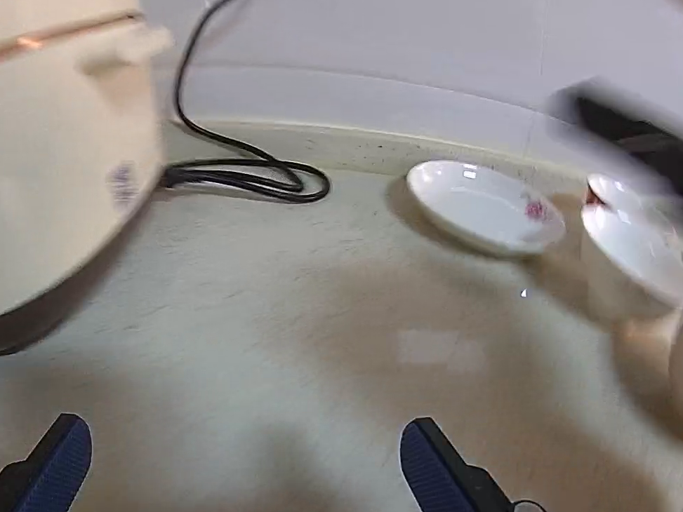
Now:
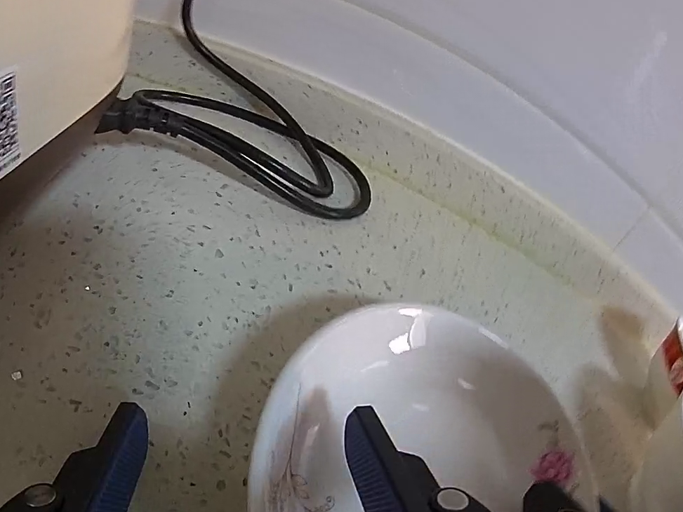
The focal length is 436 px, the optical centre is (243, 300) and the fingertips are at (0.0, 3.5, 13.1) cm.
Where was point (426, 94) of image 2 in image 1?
[343, 105]
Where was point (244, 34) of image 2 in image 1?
[218, 109]
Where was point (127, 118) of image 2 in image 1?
[171, 180]
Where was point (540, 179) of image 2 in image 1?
[444, 129]
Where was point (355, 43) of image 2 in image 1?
[288, 90]
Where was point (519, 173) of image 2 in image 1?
[427, 133]
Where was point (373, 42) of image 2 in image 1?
[298, 86]
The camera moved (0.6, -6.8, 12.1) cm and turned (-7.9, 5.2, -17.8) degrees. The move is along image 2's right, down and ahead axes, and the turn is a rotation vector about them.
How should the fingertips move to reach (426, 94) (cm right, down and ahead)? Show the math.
In image 1: (343, 105)
Lens distortion: too large to triangulate
Depth ≈ 23.1 cm
Right of the camera ≈ 11.3 cm
Down from the camera ≈ -12.7 cm
Offset = (right, down, depth) - fingertips = (11.3, -12.7, 23.1) - (0.0, 3.5, 13.1) = (11.3, -16.2, 10.0) cm
Between the fingers? no
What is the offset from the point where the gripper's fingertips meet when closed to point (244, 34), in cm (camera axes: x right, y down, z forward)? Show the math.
In image 1: (218, 109)
Lens distortion: too large to triangulate
Depth ≈ 23.5 cm
Right of the camera ≈ 0.1 cm
Down from the camera ≈ -16.6 cm
Offset = (right, down, depth) - fingertips = (0.1, -16.6, 23.5) - (0.0, 3.5, 13.1) = (0.1, -20.1, 10.4) cm
Between the fingers? no
